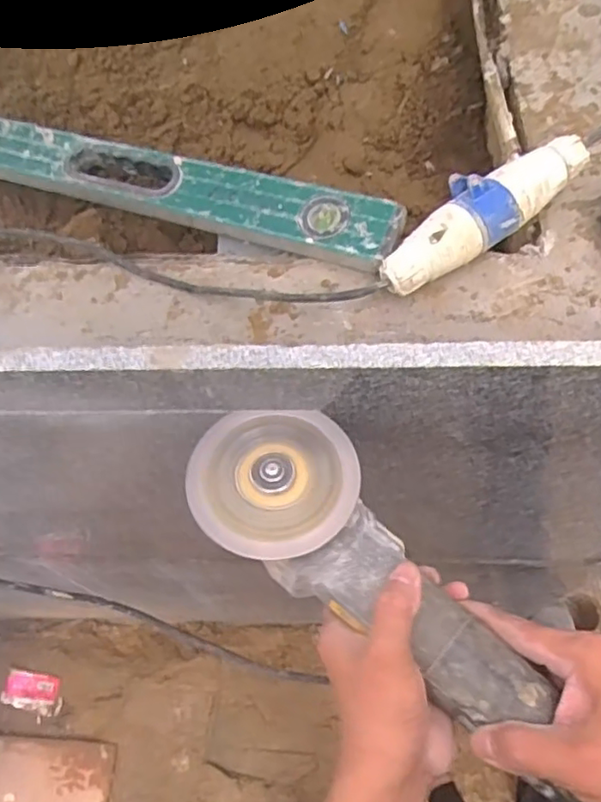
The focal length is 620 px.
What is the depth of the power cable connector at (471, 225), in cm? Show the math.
Edges: (383, 279), (583, 141)
Physical size ≈ 19.8 cm
Apparent size = √((583 − 383)² + (279 − 141)²) = 243 px
Depth = focal length × physical size / apparent size = 620 × 19.8 / 243 = 50.5 cm
